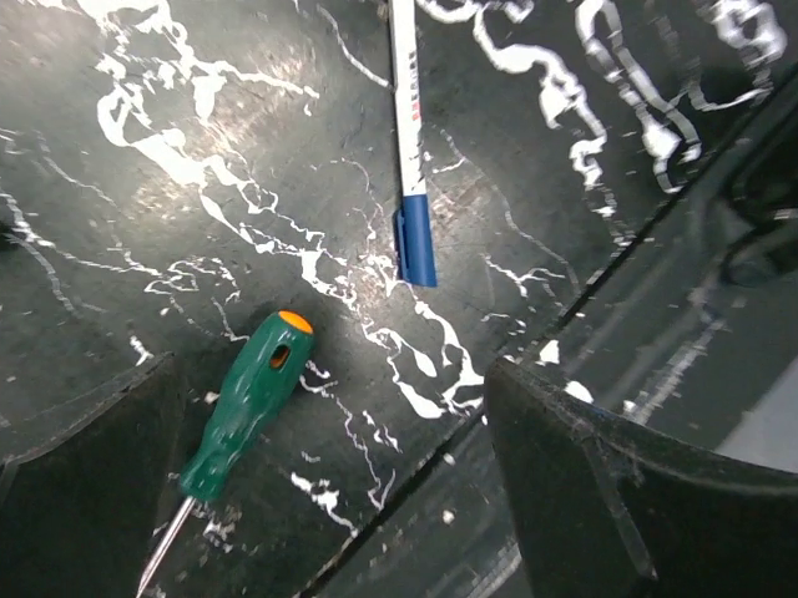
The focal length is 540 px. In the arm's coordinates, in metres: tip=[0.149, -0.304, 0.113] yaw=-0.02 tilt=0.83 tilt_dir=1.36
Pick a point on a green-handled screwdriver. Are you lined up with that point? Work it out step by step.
Green-handled screwdriver: pixel (259, 380)
Where the gripper would land if lowered straight down: (298, 337)
Gap right in the image ≈ -0.016 m
Gap up in the image ≈ -0.017 m
Image right, in the arm's axes = (cos(yaw), sin(yaw)) = (cos(-0.02), sin(-0.02)) = (1.000, -0.020)
Image up, in the arm's axes = (-sin(yaw), cos(yaw)) = (0.020, 1.000)
Move = gap right * image right + gap up * image up = -0.016 * (1.000, -0.020) + (-0.017) * (0.020, 1.000) = (-0.016, -0.017) m
Target = tip + move = (0.149, -0.304) + (-0.016, -0.017) = (0.133, -0.321) m
Length of the move = sqrt((-0.016)^2 + (-0.017)^2) = 0.023 m
Lined up (within 0.02 m)? 0.023 >= 0.02, so no
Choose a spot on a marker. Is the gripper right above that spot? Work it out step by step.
Marker: pixel (410, 218)
Where the gripper would land if lowered straight down: (298, 337)
Gap right in the image ≈ 0.053 m
Gap up in the image ≈ 0.050 m
Image right, in the arm's axes = (cos(yaw), sin(yaw)) = (cos(-0.02), sin(-0.02)) = (1.000, -0.020)
Image up, in the arm's axes = (-sin(yaw), cos(yaw)) = (0.020, 1.000)
Move = gap right * image right + gap up * image up = 0.053 * (1.000, -0.020) + 0.050 * (0.020, 1.000) = (0.054, 0.049) m
Target = tip + move = (0.149, -0.304) + (0.054, 0.049) = (0.203, -0.255) m
Length of the move = sqrt(0.054^2 + 0.049^2) = 0.073 m
Lined up (within 0.02 m)? 0.073 >= 0.02, so no
